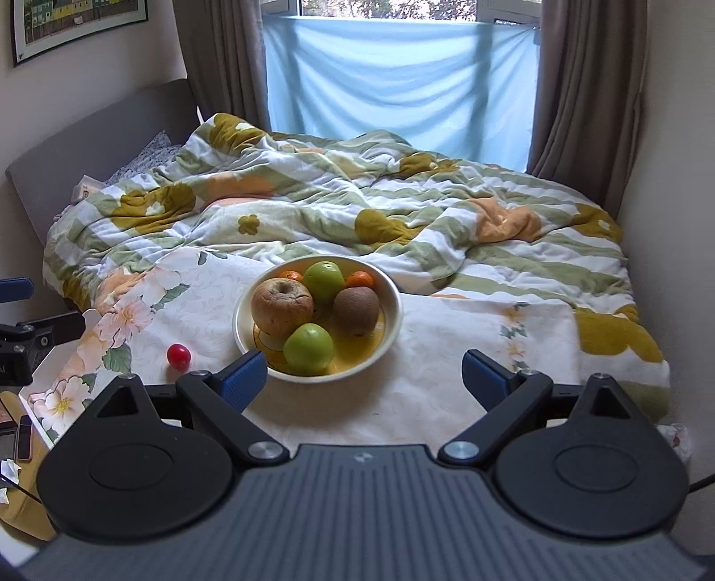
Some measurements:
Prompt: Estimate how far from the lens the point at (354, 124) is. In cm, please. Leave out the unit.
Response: 148.9

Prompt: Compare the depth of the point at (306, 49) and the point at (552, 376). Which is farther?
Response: point at (306, 49)

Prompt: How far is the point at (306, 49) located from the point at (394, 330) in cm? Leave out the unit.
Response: 150.7

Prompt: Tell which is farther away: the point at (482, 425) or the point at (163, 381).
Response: point at (163, 381)

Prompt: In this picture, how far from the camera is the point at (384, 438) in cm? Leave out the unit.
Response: 28.5

